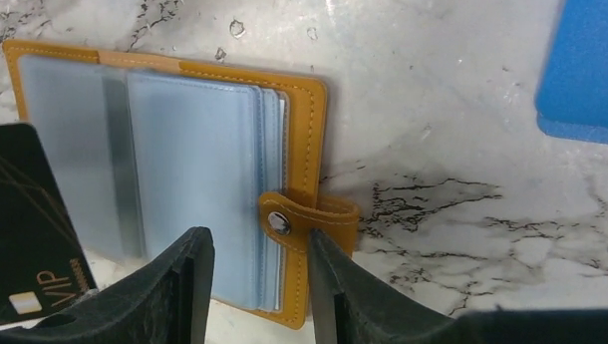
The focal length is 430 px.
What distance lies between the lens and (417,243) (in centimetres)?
15.1

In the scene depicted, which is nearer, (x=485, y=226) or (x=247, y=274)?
(x=485, y=226)

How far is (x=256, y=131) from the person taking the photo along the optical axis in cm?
15.0

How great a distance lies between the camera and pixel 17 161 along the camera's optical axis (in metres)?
0.121

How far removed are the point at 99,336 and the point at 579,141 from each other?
0.125m

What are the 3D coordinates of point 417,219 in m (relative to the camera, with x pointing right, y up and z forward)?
(0.038, -0.016, 0.148)

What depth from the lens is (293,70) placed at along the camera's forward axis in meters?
0.148

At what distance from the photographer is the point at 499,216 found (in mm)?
137

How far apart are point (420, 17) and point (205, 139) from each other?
8.3 cm

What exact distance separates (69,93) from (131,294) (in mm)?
130

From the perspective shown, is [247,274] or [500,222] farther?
[247,274]

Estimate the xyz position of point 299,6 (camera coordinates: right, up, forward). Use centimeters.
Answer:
(-0.2, 5.3, 14.0)

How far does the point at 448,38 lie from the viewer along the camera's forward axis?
0.413 ft

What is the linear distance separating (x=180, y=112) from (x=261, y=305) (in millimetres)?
88

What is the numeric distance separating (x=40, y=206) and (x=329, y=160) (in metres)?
0.097

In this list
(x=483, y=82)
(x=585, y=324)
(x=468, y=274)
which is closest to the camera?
(x=585, y=324)

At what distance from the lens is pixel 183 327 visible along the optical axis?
3.92 inches

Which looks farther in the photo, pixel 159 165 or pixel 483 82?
pixel 159 165

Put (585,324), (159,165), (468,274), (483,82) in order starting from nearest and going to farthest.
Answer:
(585,324)
(483,82)
(468,274)
(159,165)

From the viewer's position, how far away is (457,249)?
0.146 meters

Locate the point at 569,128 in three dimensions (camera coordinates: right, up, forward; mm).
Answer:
(71, 12, 121)

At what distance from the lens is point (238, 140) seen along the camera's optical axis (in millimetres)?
154

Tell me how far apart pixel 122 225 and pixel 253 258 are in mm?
68
